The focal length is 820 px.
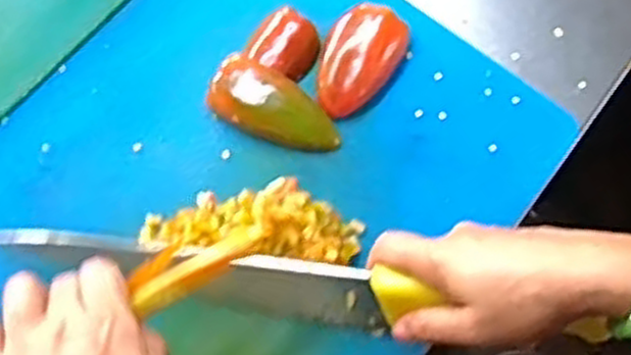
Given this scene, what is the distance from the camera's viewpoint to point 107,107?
1.818 ft

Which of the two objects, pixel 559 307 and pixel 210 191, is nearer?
pixel 559 307

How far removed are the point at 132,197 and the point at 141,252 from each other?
4.8 cm

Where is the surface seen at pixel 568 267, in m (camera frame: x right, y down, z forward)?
(0.128, 0.046, 0.412)

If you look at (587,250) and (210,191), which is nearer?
(587,250)

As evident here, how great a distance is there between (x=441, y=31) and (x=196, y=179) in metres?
0.196

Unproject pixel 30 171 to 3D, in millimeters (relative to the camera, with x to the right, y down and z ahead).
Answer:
(-179, -5, 538)

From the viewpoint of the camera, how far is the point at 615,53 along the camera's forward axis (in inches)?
22.80

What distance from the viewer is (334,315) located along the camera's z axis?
1.648 ft

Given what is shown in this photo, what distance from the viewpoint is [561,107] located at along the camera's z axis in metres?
0.551

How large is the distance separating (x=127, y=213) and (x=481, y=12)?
0.278 metres

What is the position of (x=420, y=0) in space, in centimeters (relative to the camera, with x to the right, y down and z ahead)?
(7.5, -12.7, 57.5)

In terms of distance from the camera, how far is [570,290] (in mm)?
406

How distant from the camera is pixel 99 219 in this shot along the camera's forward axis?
0.527 m

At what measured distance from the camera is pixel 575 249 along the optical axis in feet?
1.373

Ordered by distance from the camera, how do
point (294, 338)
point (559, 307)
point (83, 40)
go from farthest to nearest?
point (83, 40) → point (294, 338) → point (559, 307)

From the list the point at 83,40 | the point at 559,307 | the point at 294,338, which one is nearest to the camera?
the point at 559,307

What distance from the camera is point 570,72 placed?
1.879ft

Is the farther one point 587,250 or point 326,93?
point 326,93

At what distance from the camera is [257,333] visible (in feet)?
1.663

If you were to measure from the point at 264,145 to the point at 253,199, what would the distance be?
4.6cm

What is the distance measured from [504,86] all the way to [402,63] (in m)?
0.072

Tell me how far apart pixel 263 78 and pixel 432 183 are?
130mm
